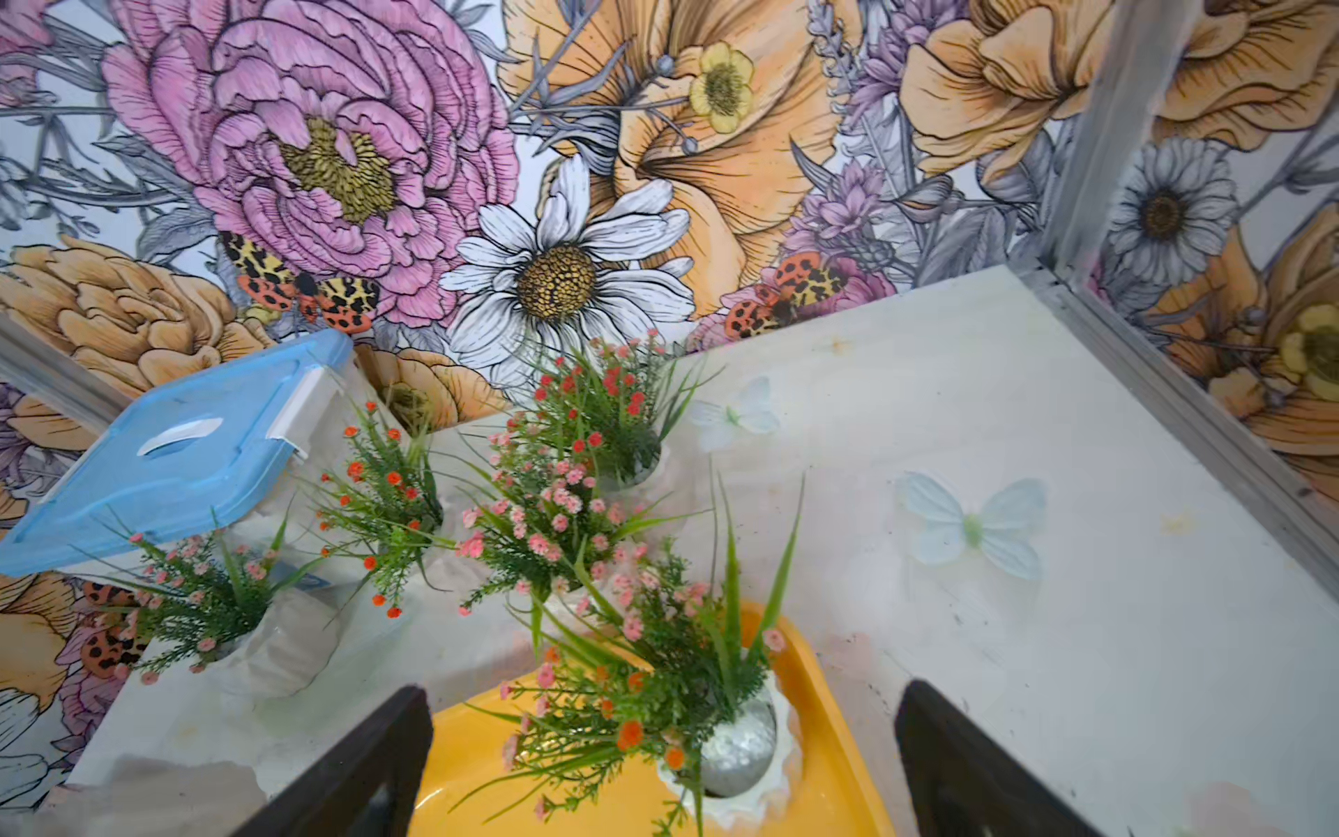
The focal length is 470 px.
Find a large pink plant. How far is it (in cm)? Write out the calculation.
Location: (328, 114)
Endpoints: (174, 163), (517, 163)
Size in pixels = 517 - 174 = 343 px
True size ≈ 32.2 cm
Distance from the camera = focal length · true size / size in pixels = 470 · 32.2 / 343 = 44.1 cm
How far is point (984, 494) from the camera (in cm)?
38.6
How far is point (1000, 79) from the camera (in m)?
0.428
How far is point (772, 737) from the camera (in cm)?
26.2
